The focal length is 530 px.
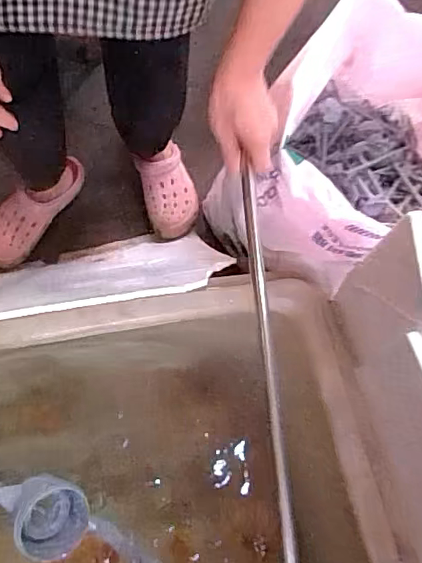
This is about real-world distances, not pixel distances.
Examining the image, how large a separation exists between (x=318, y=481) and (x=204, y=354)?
259 millimetres

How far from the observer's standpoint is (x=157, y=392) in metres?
0.863

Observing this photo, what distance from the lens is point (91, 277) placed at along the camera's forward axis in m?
0.938

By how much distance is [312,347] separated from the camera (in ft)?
2.549

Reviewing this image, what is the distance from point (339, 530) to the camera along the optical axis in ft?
2.274

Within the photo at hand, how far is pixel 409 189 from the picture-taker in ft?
2.780

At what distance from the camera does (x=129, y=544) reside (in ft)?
2.177

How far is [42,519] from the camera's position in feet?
2.137

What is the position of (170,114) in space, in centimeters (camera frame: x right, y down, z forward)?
(-7.7, -27.7, 87.2)

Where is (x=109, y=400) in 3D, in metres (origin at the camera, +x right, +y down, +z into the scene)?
(-0.173, 0.191, 0.846)

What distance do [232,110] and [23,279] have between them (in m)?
0.548

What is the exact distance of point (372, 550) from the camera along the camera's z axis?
676 millimetres

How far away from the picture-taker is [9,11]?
566 mm

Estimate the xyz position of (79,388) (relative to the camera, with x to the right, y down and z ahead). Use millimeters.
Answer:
(-221, 172, 838)
